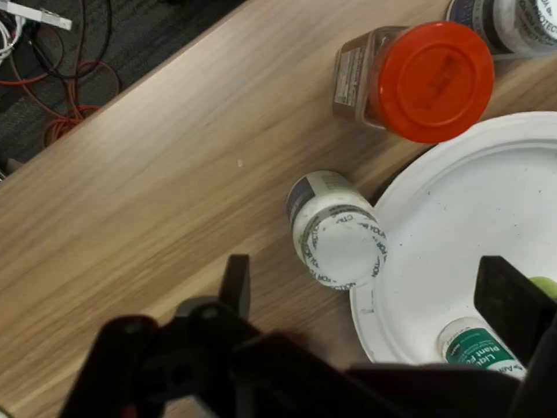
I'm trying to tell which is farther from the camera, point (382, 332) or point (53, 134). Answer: Point (53, 134).
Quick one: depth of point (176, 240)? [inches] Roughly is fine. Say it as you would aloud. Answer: Eleven inches.
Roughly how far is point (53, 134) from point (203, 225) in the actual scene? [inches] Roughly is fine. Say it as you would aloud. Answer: Forty-nine inches.
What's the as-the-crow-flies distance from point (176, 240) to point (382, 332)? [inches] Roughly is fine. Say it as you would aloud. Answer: Six inches.
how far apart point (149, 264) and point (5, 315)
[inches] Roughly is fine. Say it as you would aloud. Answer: Four inches.
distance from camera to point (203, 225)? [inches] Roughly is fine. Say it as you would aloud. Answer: Eleven inches.
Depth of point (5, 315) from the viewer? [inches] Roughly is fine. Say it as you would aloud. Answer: Twelve inches.
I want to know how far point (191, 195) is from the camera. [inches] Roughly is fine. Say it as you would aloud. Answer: Eleven inches.
